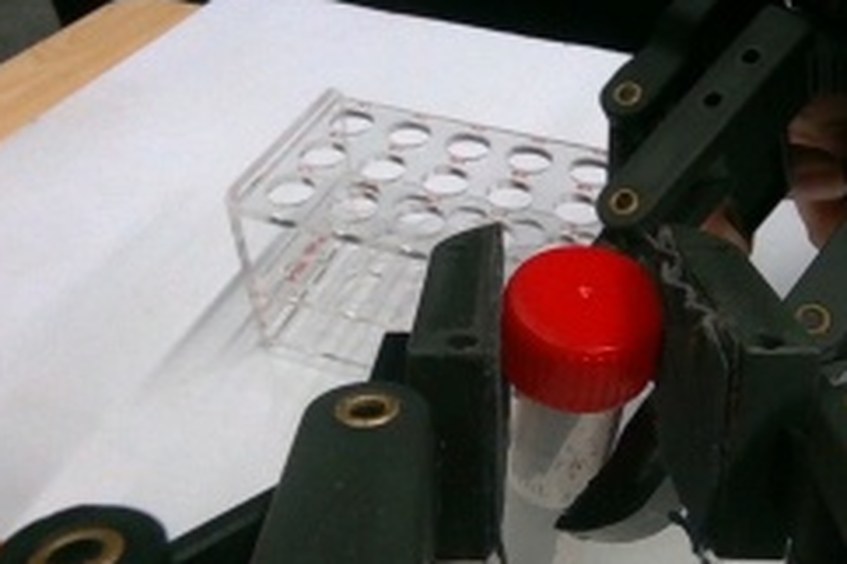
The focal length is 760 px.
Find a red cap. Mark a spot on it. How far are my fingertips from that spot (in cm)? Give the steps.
Where the fingertips would meet: at (577, 311), depth ~ 11.2 cm
Red cap: at (582, 306), depth ~ 9.6 cm
Forward = object depth - fingertip depth = 9.6 - 11.2 = -1.6 cm
Right of the fingertips ~ -0.1 cm
Down from the fingertips ~ -0.2 cm
Distance = sqrt(forward**2 + right**2 + down**2) = sqrt((-1.6)**2 + (-0.1)**2 + (-0.2)**2) = 1.6 cm
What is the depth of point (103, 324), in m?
0.305
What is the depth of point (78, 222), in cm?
35.0
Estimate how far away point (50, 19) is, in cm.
181.1
